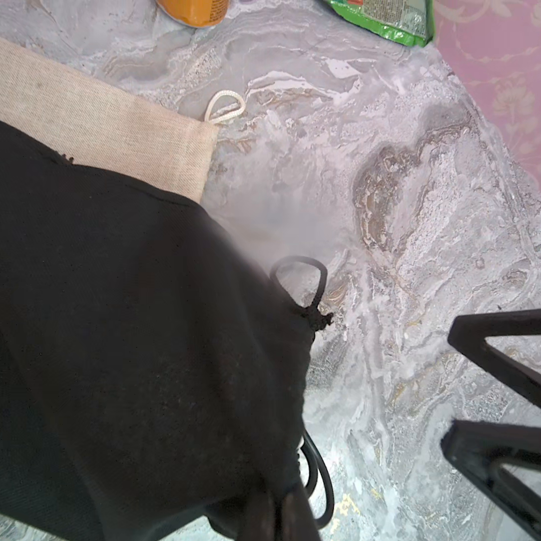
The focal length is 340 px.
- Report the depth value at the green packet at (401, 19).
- 0.358 m.
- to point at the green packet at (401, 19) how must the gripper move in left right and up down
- 0.130 m right, 0.171 m up.
